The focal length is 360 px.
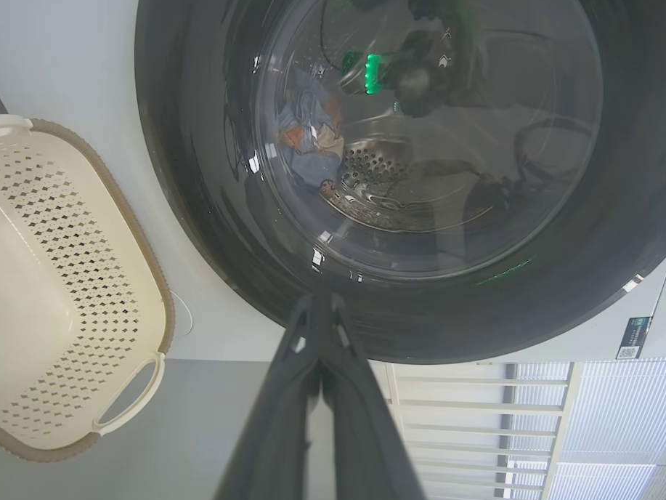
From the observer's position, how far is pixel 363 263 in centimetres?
38.0

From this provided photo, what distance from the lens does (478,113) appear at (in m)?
0.30

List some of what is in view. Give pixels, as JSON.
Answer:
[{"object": "railing", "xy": [518, 423]}]

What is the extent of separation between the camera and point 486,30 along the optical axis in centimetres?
26.5

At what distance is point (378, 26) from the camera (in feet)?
0.94

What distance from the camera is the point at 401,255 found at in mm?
373

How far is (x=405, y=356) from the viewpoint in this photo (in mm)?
384
